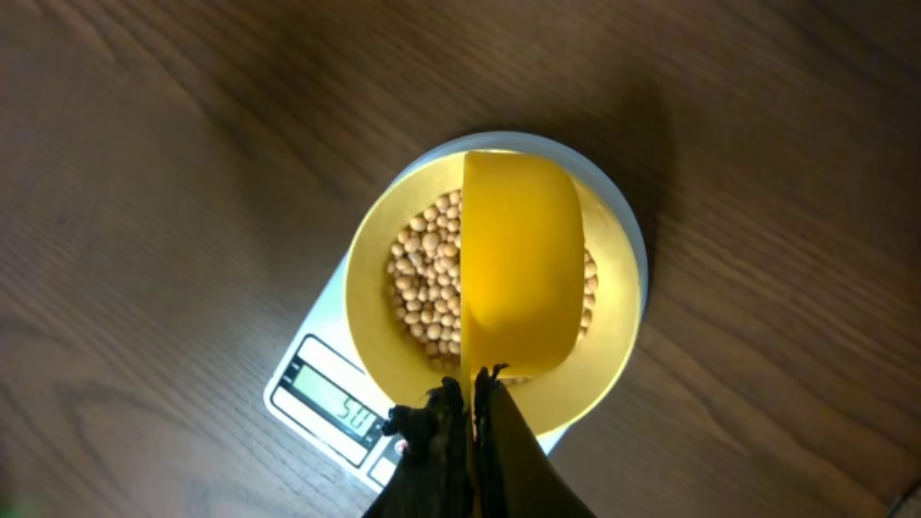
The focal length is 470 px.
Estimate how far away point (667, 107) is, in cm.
25.1
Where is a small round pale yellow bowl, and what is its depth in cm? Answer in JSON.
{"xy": [561, 394], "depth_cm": 19.9}
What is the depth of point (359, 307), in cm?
20.2
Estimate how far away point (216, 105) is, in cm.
28.7
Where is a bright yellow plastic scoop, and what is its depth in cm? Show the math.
Position in the image: (523, 265)
Edges: (522, 154), (522, 376)
Size in the image = 376 - 154 = 222 px
Actual size ≈ 5.8 cm
Depth = focal length * actual size / size in the image = 470 * 5.8 / 222 = 12.3 cm
